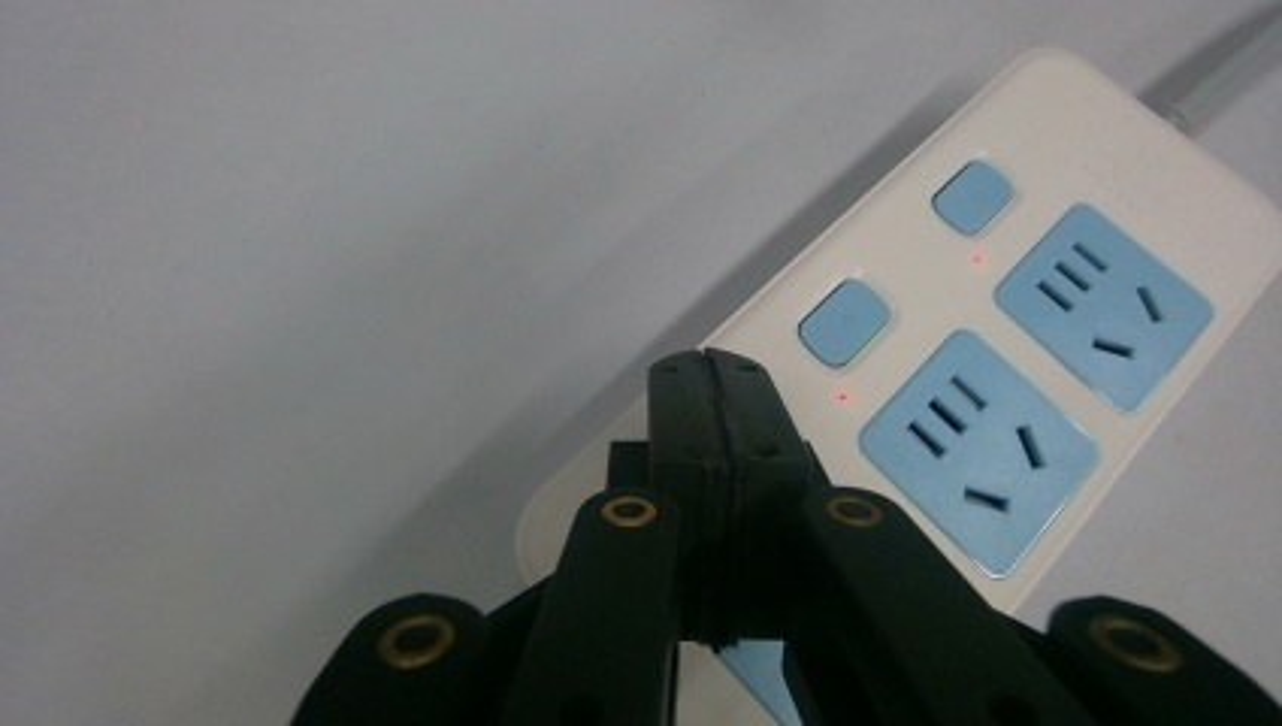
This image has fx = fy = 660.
Question: How wide do my fingers need to spread to hold the blue switch at (978, 192)? Use m.
Answer: 0.012 meters

Question: Depth estimate for the power strip, please. Use m.
Answer: 0.126 meters

